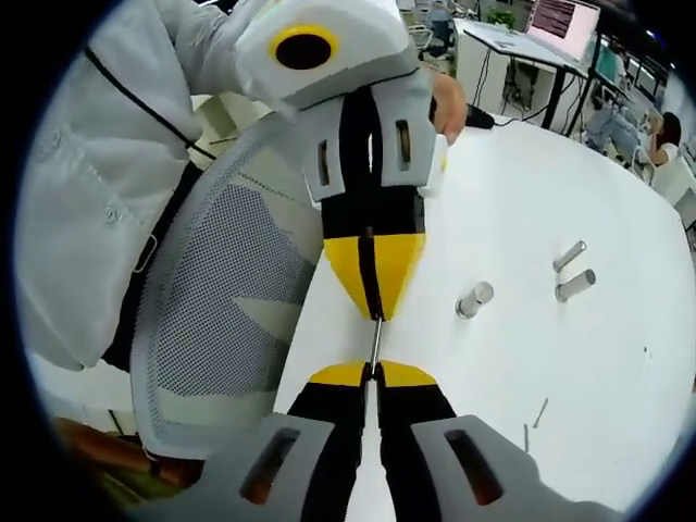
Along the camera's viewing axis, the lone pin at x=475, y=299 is 18 centimetres out.
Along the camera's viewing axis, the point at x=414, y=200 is 10 centimetres out.
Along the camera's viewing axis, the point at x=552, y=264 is 23 centimetres out.
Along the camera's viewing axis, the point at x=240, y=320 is 26 centimetres out.
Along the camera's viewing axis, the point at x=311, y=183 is 12 centimetres out.
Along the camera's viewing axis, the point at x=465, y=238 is 27 centimetres out.
